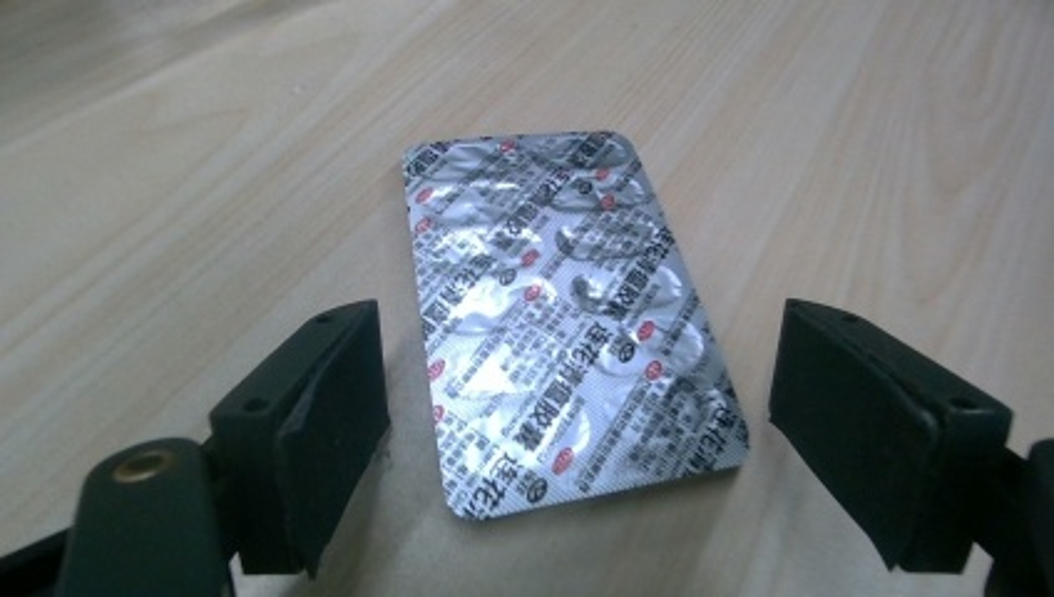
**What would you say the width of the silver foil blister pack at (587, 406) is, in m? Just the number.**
0.057

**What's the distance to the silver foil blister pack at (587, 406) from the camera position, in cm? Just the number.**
10.1

